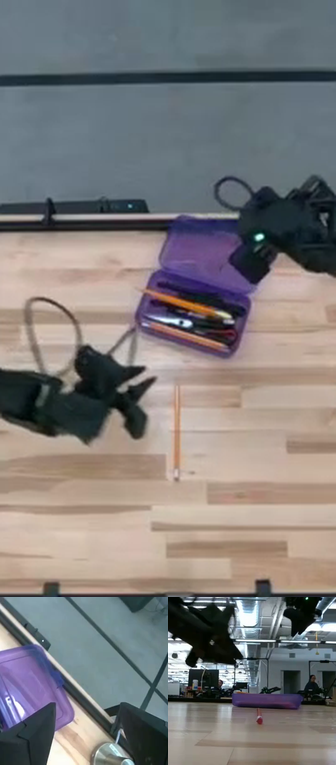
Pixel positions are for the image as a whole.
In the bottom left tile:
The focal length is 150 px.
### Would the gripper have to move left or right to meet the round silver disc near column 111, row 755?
In this image, the round silver disc near column 111, row 755 sits on the gripper's right.

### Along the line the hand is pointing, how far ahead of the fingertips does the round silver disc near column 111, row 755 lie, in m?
Moving straight along its axis, the tool tip reaches the level of the round silver disc near column 111, row 755 after 0.191 m.

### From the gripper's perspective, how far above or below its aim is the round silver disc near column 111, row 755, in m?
In the wrist view, the vertical jog that puts the tool tip in line with the round silver disc near column 111, row 755 is 0.246 m down.

